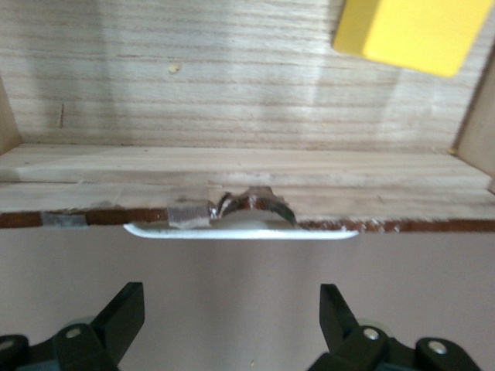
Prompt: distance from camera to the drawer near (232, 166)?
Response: 184 mm.

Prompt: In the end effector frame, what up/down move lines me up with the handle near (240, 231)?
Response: Up by 35 mm.

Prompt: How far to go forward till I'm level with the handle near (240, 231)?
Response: 21 mm.

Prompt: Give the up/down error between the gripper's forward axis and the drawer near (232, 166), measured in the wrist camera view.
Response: Up by 74 mm.

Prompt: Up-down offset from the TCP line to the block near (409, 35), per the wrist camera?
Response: Up by 136 mm.

